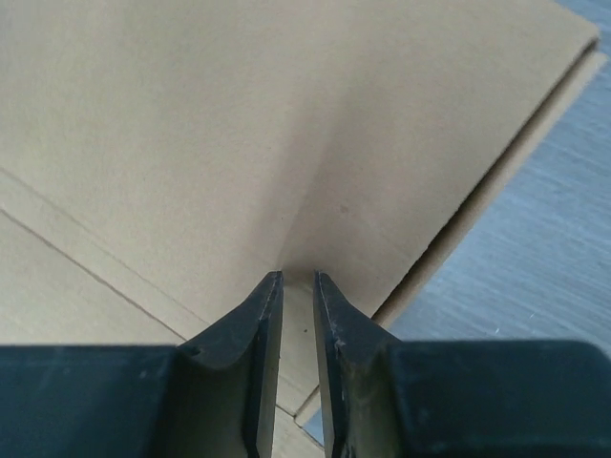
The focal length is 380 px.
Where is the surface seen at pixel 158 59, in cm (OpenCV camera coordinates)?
(-6.4, -7.8, 16.7)

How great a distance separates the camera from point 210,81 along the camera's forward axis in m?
0.165

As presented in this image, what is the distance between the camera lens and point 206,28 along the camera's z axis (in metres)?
0.163

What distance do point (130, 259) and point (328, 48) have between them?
136mm

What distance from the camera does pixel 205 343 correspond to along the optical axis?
3.12 inches

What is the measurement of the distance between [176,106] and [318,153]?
0.068 m

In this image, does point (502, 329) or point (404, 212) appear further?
point (502, 329)

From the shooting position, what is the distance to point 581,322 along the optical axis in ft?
0.641

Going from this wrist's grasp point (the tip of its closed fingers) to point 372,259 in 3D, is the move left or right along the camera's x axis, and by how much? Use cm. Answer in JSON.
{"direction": "right", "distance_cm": 3.7}

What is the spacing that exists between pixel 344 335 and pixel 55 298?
18.4 cm

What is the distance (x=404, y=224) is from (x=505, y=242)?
60 millimetres

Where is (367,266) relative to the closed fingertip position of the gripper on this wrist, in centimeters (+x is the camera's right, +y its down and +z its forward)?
(3.4, -0.2, 3.1)

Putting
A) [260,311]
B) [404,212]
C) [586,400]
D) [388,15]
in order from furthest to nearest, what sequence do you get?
[404,212] → [388,15] → [260,311] → [586,400]

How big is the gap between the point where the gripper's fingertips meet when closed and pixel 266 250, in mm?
30

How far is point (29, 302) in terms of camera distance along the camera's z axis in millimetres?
207

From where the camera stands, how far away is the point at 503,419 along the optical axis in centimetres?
3.0

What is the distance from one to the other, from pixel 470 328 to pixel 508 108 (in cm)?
11.5

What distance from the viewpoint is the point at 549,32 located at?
15.4 centimetres

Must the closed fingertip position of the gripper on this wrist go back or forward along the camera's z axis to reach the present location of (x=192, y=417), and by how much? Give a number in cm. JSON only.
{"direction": "back", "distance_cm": 10.3}

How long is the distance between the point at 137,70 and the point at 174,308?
0.114 m

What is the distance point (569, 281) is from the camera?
0.631 ft

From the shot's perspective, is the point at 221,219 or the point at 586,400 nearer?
the point at 586,400

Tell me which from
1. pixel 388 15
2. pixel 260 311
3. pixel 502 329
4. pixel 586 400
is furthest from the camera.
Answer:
pixel 502 329

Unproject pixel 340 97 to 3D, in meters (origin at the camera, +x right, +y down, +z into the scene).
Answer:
(0.017, -0.058, 0.161)

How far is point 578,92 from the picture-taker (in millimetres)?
170

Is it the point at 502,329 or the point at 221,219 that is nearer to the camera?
the point at 221,219

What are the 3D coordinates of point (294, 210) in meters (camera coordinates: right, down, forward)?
(-0.003, -0.011, 0.172)
